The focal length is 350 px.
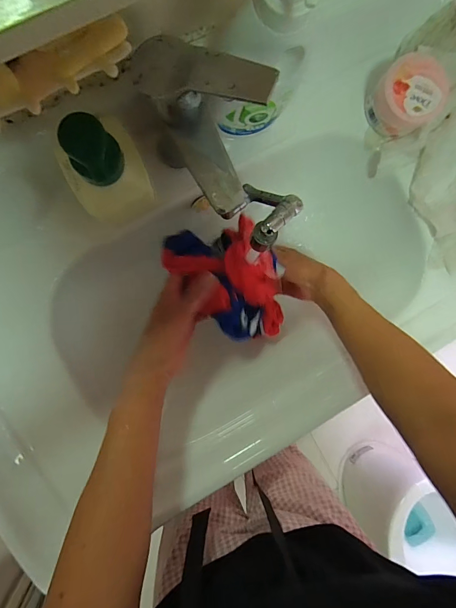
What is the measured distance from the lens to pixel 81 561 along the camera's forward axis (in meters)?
0.29

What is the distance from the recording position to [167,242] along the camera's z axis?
18.70 inches

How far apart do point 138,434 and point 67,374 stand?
0.16m

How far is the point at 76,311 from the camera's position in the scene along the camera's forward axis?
1.513 ft

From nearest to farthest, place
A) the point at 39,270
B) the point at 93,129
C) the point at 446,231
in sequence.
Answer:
the point at 93,129
the point at 39,270
the point at 446,231

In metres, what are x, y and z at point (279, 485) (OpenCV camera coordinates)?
(0.093, 0.325, 0.626)

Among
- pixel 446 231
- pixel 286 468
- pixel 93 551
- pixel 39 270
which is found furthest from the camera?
pixel 286 468

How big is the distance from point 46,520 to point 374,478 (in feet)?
3.97

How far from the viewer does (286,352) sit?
1.849 feet

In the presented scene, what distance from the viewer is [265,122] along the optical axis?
42.4 cm

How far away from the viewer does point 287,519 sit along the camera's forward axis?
0.51 meters

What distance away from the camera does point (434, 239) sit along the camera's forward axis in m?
0.51

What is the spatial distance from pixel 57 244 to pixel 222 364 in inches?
11.73

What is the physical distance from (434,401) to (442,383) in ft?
0.07

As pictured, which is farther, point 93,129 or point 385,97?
point 385,97

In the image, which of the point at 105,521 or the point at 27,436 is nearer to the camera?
the point at 105,521

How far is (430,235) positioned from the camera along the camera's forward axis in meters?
0.51

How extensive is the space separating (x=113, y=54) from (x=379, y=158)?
1.342 ft

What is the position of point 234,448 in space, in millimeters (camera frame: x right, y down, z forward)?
(9, 202, 490)

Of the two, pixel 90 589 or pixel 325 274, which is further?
pixel 325 274

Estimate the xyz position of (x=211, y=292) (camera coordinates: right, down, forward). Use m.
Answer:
(-0.018, -0.012, 0.381)

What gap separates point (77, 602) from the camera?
27.7cm

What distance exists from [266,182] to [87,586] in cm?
55.6
